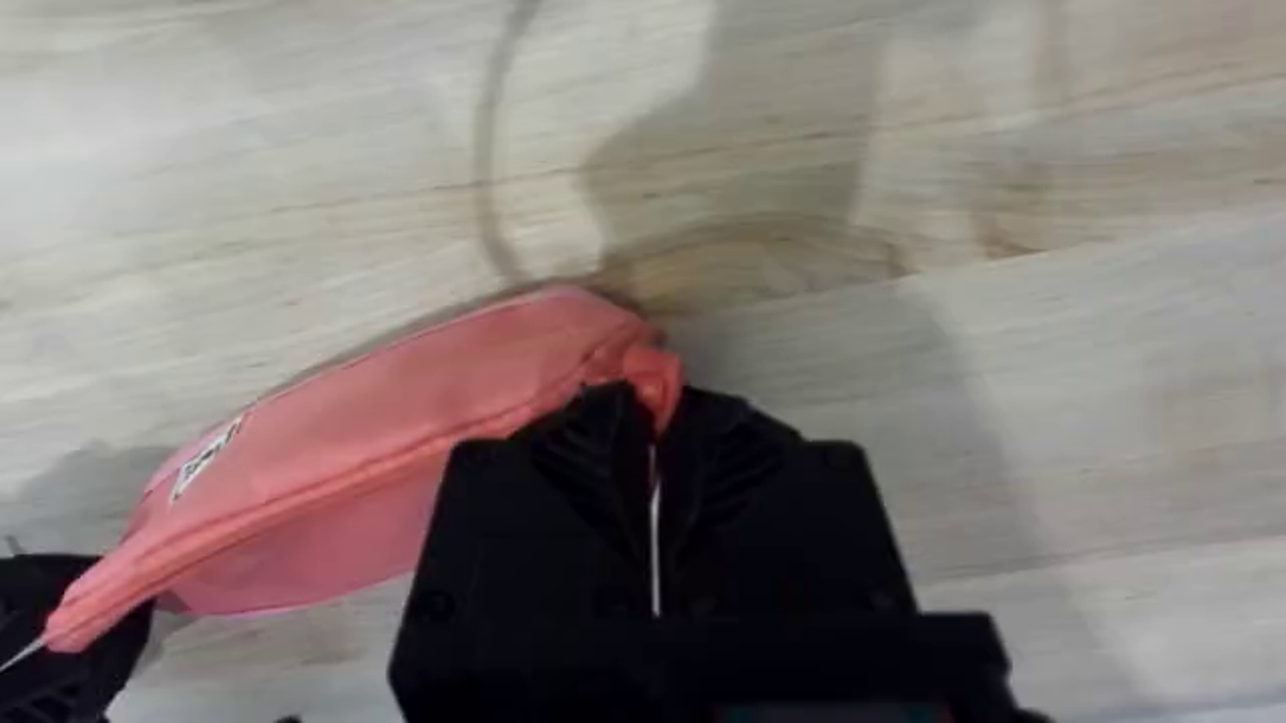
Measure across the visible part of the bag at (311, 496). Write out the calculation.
Actual span ≈ 20.9 cm
Edge pixels: (43, 630), (649, 328)
Span in pixels = √((649 − 43)² + (630 − 328)²) = 677 px
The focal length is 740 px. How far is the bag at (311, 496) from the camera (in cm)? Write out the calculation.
Depth = focal length × actual span / span in pixels = 740 × 20.9 / 677 = 22.8 cm
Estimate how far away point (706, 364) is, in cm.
29.0
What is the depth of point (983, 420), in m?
0.292
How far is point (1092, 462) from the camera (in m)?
0.296
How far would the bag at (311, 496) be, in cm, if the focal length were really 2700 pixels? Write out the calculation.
Depth = focal length × actual span / span in pixels = 2700 × 20.9 / 677 = 83.4 cm
